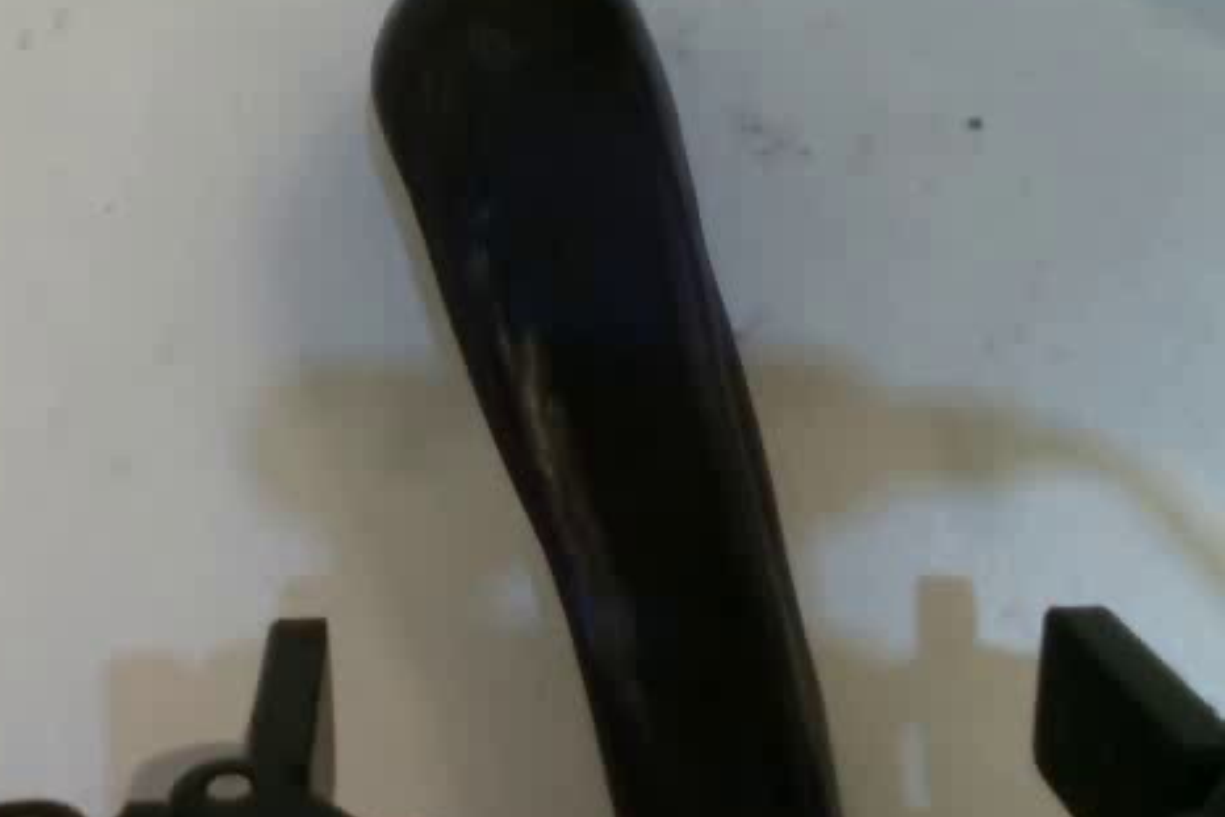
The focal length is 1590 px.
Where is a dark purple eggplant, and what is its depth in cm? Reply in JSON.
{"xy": [521, 95], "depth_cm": 21.7}
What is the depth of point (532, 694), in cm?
24.8
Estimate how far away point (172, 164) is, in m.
0.273
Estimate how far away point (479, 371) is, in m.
0.220
